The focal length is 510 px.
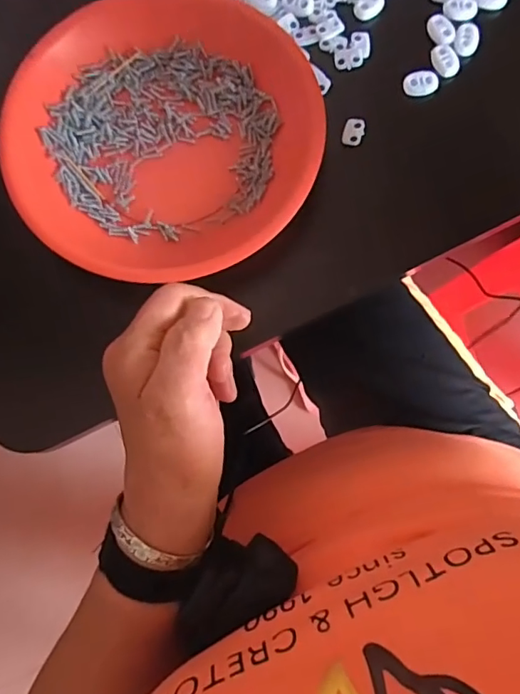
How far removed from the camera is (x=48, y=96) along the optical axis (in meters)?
0.337

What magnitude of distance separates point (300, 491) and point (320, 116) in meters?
0.251

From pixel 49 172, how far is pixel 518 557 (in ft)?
1.102

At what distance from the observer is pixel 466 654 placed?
0.181 meters

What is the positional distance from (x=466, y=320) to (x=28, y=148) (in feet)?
2.323

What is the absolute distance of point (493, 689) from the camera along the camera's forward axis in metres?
0.169

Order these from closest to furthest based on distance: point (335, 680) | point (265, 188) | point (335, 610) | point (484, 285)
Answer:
point (335, 680) < point (335, 610) < point (265, 188) < point (484, 285)

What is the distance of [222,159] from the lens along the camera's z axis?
33.7 centimetres

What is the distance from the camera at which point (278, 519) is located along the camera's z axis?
1.109 ft

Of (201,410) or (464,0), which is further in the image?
(464,0)

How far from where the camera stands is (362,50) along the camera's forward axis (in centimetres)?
34.8

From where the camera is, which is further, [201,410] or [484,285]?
[484,285]

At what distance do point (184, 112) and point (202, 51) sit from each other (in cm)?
4.6

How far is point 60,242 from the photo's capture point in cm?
31.1

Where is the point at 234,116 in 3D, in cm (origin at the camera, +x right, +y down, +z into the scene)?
(-1.6, -15.2, 33.9)

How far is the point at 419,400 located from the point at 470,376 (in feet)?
0.173

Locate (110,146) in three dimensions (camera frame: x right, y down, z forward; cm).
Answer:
(-9.8, -13.1, 34.1)

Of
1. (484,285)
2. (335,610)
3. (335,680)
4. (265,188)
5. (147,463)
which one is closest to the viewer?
(335,680)

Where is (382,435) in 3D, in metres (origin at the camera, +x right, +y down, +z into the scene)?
(0.096, 0.070, 0.396)

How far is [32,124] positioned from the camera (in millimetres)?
332

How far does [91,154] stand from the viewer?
1.114ft

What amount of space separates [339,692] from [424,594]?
0.168 ft

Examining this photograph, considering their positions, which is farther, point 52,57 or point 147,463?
point 52,57
